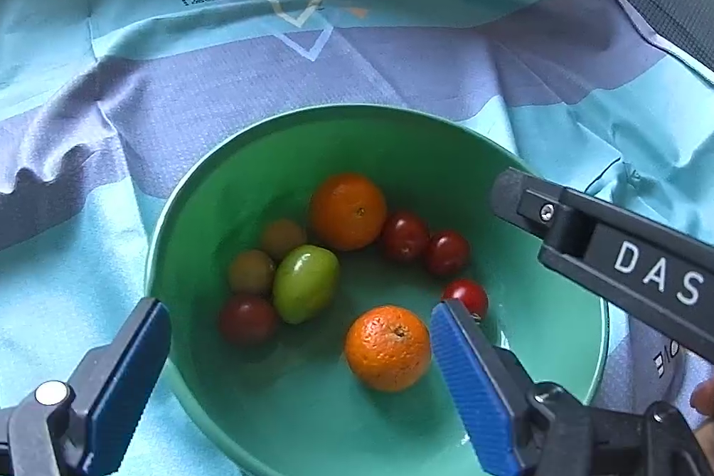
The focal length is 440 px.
> Could you tell me the width of the green tomato?
3 centimeters
> Quick one: depth of the green bowl?
19 centimeters
> Estimate how far from the lens the green tomato is.
21 centimeters
